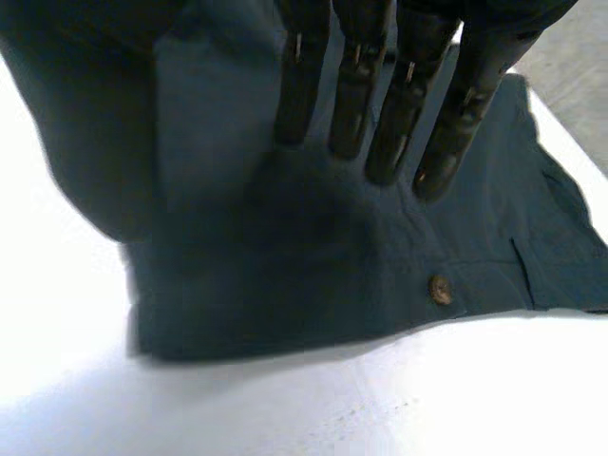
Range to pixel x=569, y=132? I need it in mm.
564
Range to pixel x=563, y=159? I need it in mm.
521
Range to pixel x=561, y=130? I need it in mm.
563
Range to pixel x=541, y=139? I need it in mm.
531
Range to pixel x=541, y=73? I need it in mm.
584
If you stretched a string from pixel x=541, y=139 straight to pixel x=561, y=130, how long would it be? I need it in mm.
66
